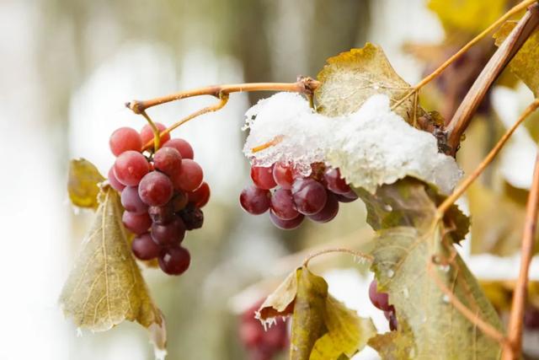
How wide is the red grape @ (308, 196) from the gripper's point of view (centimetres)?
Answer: 1.6 cm
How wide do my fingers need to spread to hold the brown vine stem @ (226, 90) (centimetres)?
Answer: 0.3 cm
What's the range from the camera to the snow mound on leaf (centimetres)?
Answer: 36.4 cm
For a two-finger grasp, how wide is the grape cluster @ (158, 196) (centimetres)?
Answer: 4.0 cm
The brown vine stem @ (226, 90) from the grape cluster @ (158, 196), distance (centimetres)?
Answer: 5.5 cm
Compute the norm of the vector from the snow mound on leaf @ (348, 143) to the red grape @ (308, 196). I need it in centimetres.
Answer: 3.2 cm
